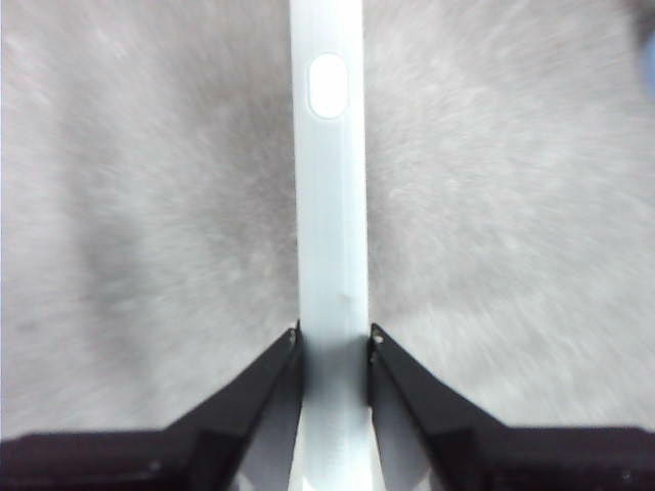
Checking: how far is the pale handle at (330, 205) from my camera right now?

11.6 centimetres

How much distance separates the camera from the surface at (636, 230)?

23.7 centimetres

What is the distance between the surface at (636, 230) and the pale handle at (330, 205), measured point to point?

19.6 centimetres

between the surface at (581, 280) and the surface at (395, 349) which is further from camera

the surface at (581, 280)

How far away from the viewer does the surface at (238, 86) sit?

23.4 centimetres

